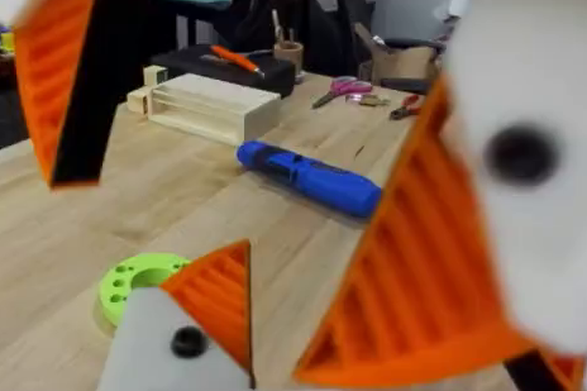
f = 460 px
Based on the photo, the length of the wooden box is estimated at 24 cm.
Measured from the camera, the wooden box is 69 cm away.
